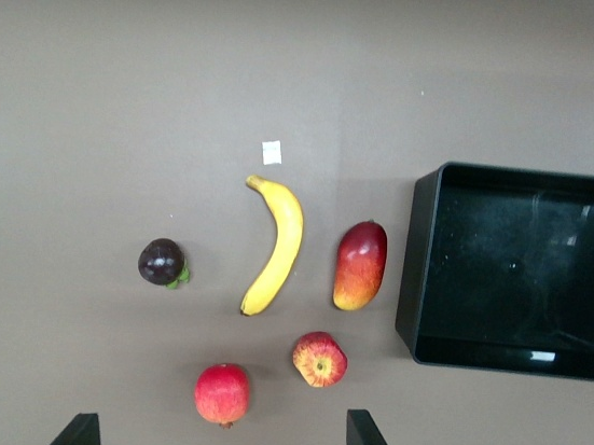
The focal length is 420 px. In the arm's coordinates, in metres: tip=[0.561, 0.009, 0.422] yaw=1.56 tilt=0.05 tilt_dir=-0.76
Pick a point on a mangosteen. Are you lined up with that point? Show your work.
Mangosteen: pixel (163, 262)
Where the gripper would land: (256, 268)
Error right in the image: about -0.117 m
Error up in the image: about 0.018 m
Image right, in the arm's axes = (cos(yaw), sin(yaw)) = (cos(1.56), sin(1.56)) = (0.011, 1.000)
Image up, in the arm's axes = (-sin(yaw), cos(yaw)) = (-1.000, 0.011)
Move = error right * image right + error up * image up = -0.117 * (0.011, 1.000) + 0.018 * (-1.000, 0.011) = (-0.019, -0.117) m
Target = tip + move = (0.561, 0.009) + (-0.019, -0.117) = (0.542, -0.108) m
Distance to move = sqrt((-0.019)^2 + (-0.117)^2) = 0.119 m
Lined up (within 0.02 m)? 0.119 >= 0.02, so no
